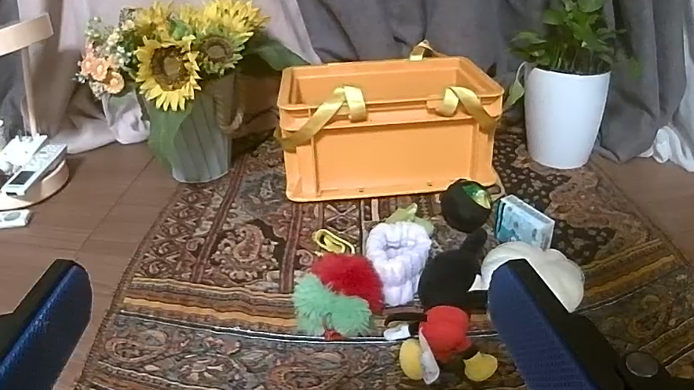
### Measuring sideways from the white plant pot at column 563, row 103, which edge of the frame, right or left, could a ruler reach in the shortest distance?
right

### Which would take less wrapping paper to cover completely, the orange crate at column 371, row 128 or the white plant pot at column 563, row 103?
the white plant pot

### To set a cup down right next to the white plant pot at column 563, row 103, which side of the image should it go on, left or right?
right

